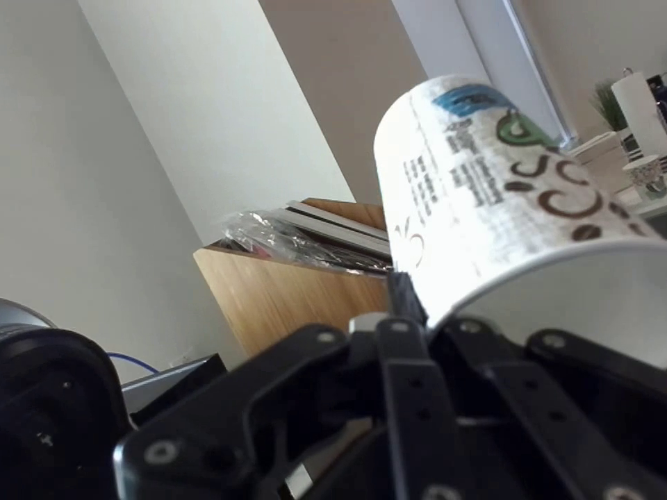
please estimate depth for the cup seen at column 483, row 173
Tell me briefly.
Approximately 15.2cm.

How long would a straight line from the surface at column 633, row 441 to the cup seen at column 483, row 173 be? Answer in a sentence.
I get 7.8cm.

How far does the surface at column 589, row 127 lie from the point of view of this shot? Tell me briefly.
About 241.1cm from the camera.

Need to know how much deeper the surface at column 217, row 74 is than the surface at column 144, row 443. Answer in a sentence.
I'd say 88.9cm.

Out of the surface at column 79, row 258 and the surface at column 205, row 233, which is closer in? Tell me briefly.
The surface at column 79, row 258, it seems.

From where this photo was taken, how far away is the surface at column 633, row 441? Answer in a sentence.
It's about 10.7cm away.

